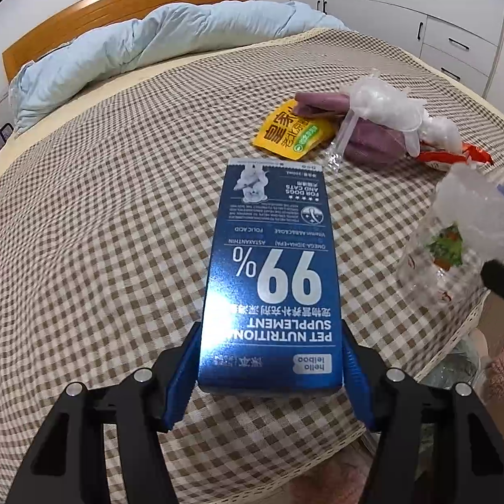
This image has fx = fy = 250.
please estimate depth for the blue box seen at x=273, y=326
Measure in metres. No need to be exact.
0.10
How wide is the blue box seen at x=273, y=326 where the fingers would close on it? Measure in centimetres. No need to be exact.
6
